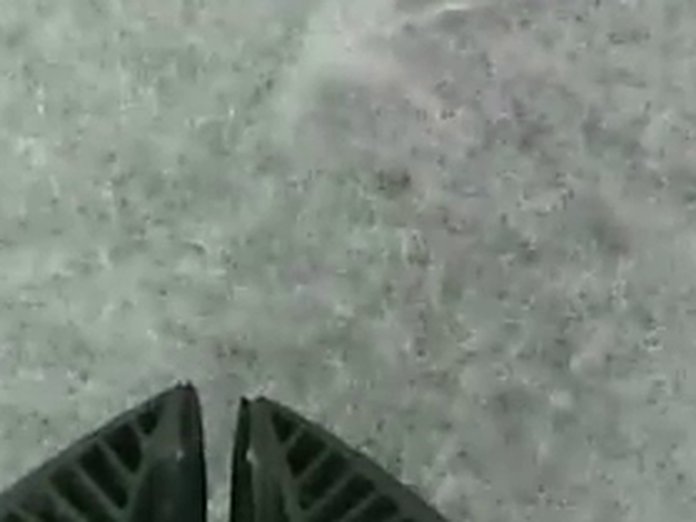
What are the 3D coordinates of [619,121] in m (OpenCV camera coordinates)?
(0.042, -0.021, 0.174)

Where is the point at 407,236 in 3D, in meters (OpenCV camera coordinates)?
(0.009, -0.004, 0.165)

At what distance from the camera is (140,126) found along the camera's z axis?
160 mm

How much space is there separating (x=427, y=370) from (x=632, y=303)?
0.033 metres

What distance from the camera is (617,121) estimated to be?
0.174 meters

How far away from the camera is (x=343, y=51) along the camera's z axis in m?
0.167

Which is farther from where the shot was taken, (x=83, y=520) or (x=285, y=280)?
(x=285, y=280)

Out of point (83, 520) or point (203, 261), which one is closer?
point (83, 520)

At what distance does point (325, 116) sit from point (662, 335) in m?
0.060

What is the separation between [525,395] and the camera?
6.49 inches

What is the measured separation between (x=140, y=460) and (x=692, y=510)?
0.087 m

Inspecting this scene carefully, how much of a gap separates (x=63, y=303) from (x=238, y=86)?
0.040 metres

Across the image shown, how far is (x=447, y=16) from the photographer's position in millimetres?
171

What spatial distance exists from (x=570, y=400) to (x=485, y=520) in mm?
21

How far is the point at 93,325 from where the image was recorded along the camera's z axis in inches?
6.13

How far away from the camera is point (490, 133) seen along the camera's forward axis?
17.0 cm

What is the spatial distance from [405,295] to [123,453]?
0.055m

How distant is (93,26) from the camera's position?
0.529 feet

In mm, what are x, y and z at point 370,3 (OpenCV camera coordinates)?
(3, -39, 169)

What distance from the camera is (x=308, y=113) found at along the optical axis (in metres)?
0.165
